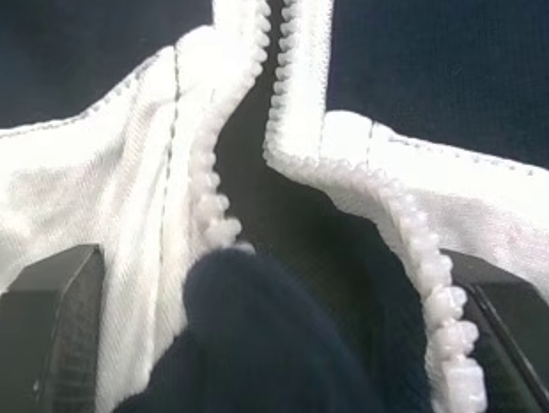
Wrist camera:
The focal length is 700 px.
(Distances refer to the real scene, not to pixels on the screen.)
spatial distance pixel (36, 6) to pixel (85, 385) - 0.061 m
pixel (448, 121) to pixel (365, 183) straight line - 0.024 m
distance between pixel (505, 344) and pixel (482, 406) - 0.007 m
